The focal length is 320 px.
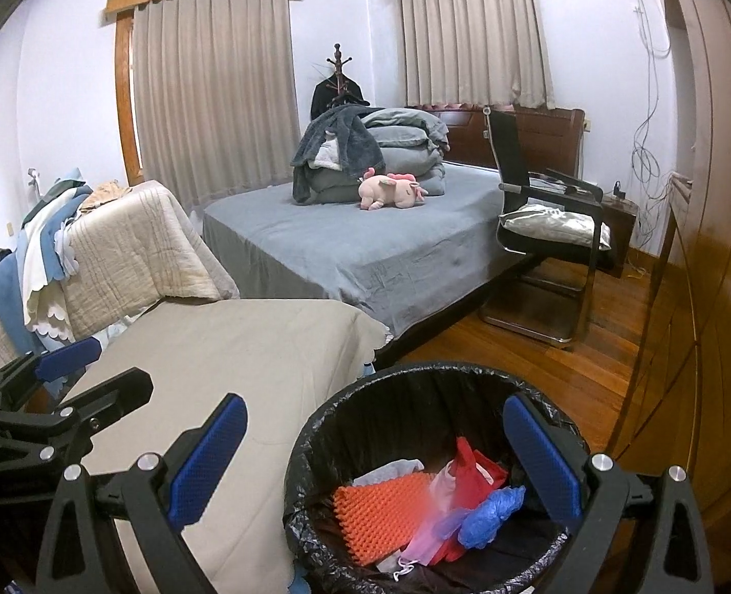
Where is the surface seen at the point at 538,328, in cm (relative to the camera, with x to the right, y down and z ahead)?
(76.2, 13.3, 123.0)

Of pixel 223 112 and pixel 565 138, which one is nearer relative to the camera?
pixel 565 138

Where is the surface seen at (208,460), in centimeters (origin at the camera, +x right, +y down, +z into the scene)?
(-4.9, 4.9, 7.8)

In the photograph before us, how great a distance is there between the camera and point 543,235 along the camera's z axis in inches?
39.96

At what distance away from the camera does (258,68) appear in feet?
6.921

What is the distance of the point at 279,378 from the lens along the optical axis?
1.522ft

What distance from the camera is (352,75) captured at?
2.685 m

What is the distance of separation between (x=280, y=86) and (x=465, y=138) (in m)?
1.728

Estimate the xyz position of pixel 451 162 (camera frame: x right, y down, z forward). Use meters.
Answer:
(0.702, -1.118, 2.363)

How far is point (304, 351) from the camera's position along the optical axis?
0.512 m

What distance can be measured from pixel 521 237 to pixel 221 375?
3.573 feet

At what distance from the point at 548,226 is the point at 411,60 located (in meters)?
2.416

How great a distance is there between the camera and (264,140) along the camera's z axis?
247.9 cm

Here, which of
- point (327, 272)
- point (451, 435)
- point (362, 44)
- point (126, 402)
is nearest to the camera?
point (126, 402)

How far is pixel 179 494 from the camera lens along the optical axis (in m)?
0.060

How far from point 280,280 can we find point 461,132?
2.211 metres

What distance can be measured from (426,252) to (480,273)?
375 mm

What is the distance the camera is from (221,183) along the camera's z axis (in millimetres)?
2389

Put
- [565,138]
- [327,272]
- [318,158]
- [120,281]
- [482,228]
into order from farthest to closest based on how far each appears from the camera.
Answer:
[565,138]
[318,158]
[482,228]
[327,272]
[120,281]

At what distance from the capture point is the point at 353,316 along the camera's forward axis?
59.9 centimetres

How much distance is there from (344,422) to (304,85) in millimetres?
3098

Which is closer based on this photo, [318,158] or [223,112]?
[318,158]

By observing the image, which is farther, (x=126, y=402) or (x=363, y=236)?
(x=363, y=236)
